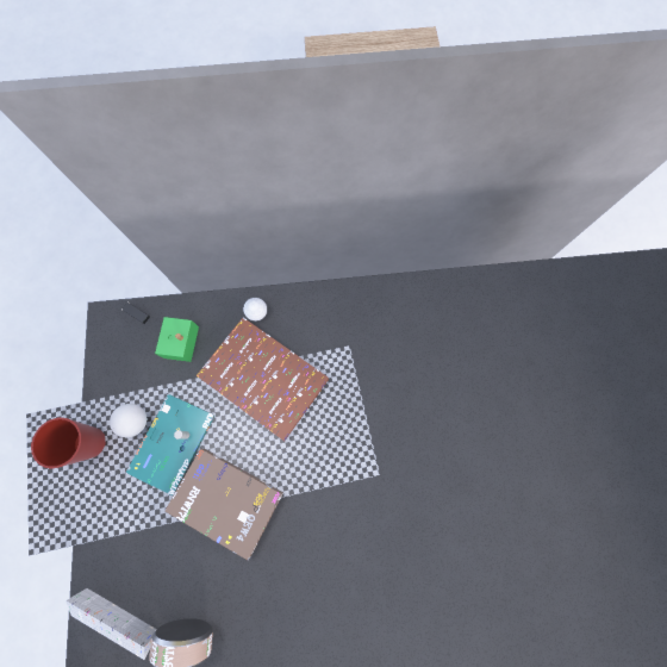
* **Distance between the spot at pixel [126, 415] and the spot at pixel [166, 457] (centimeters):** 10 cm
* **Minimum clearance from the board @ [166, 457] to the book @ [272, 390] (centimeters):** 4 cm
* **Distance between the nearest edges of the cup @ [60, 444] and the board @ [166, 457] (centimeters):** 6 cm
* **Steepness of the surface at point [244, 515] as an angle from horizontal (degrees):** 0 deg
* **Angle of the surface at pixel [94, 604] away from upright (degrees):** 0 deg
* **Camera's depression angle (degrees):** 75 deg
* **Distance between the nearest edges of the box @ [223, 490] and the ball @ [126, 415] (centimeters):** 10 cm
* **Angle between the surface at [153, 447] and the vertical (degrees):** 90 deg
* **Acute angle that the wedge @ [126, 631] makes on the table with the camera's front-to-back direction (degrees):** 64 deg
